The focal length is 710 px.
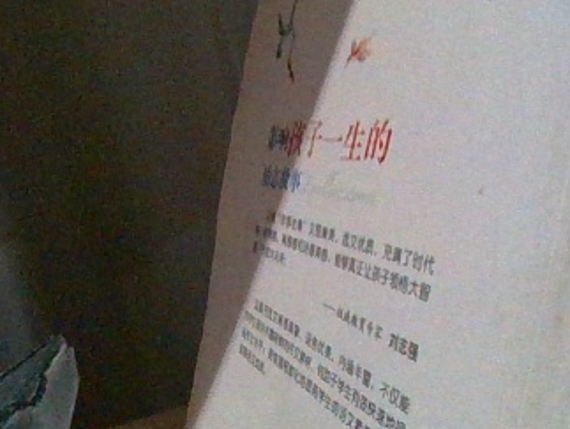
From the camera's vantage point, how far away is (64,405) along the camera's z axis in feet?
0.319

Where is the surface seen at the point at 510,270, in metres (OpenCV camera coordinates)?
(0.027, 0.007, 0.083)

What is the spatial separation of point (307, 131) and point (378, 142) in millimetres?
34

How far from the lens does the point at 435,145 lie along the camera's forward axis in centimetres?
10.4

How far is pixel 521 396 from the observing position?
7.9cm

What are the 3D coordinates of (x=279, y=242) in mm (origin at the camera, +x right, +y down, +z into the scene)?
(-1, 6, 162)

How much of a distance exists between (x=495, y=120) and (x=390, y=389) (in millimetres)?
44

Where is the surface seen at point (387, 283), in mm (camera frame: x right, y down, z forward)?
(16, 11, 113)

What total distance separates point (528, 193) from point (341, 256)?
0.053 meters

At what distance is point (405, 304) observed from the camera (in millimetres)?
107

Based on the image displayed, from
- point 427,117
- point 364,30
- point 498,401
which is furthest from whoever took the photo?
point 364,30

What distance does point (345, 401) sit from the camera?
122mm

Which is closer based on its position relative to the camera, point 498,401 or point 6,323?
point 498,401

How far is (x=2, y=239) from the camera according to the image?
16.13 inches

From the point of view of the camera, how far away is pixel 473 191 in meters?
0.092

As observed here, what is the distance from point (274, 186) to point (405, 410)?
3.05 inches

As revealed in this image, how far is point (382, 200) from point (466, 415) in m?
0.041

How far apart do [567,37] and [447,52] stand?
0.027 metres

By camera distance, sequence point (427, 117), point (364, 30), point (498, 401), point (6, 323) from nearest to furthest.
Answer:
point (498, 401) → point (427, 117) → point (364, 30) → point (6, 323)

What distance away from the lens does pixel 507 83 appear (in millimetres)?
88

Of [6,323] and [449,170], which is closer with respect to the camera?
[449,170]

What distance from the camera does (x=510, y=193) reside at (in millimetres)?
85
